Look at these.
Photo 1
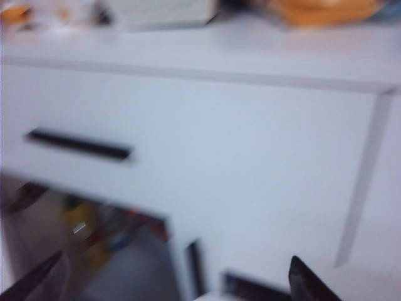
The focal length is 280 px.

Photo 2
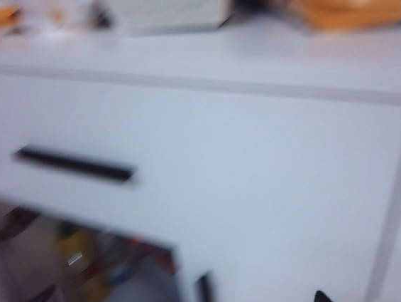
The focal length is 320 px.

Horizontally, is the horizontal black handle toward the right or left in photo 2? left
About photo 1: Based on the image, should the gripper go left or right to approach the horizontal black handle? left
